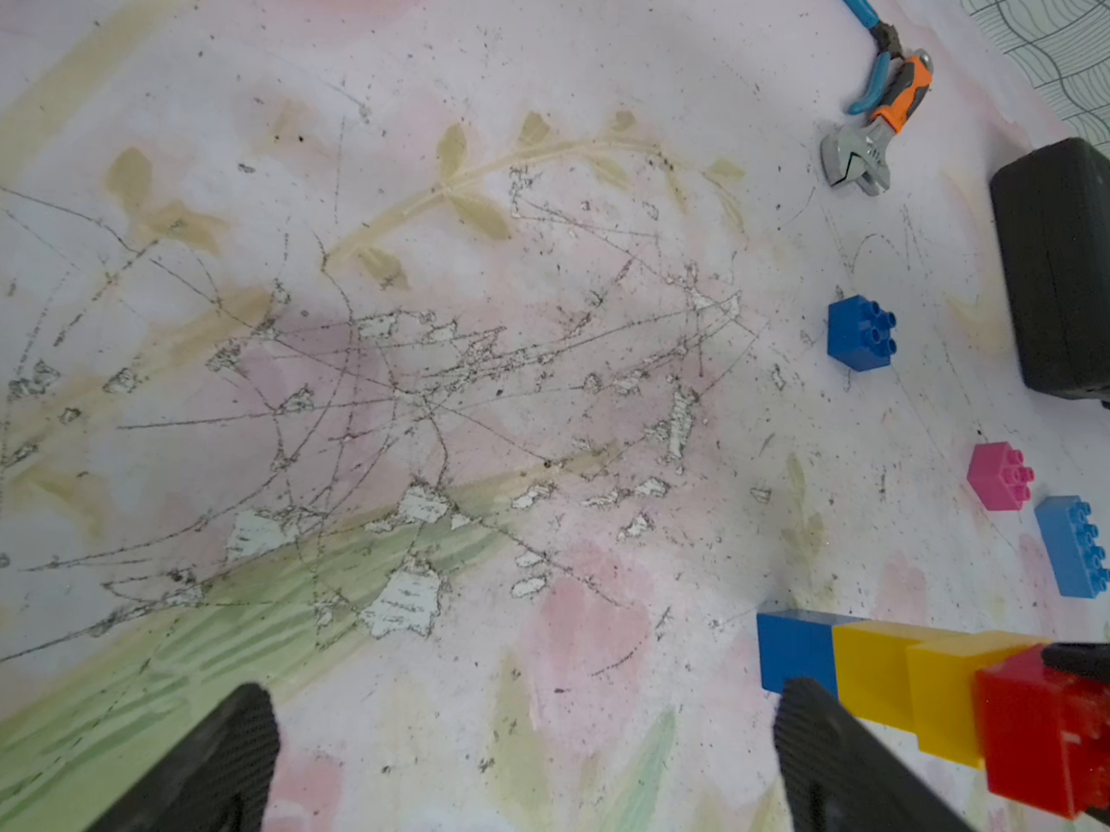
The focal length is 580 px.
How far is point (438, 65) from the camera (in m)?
0.24
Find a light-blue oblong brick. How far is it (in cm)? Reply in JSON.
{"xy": [1074, 544], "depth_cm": 42.3}
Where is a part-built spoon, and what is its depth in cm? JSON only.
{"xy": [898, 680], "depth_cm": 21.4}
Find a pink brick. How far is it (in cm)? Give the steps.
Position in the image: (1000, 474)
Opposite edges: (1001, 442), (1001, 511)
Apparent size = 511 - 442 = 69 px
True size ~ 4.4 cm
Distance = focal length * true size / apparent size = 580 * 4.4 / 69 = 37.0 cm
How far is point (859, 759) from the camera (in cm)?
7.5
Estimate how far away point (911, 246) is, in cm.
41.6
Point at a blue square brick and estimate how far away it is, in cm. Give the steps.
Position in the image: (859, 334)
Opposite edges: (862, 296), (862, 371)
Apparent size = 371 - 296 = 75 px
True size ~ 4.1 cm
Distance = focal length * true size / apparent size = 580 * 4.1 / 75 = 31.7 cm
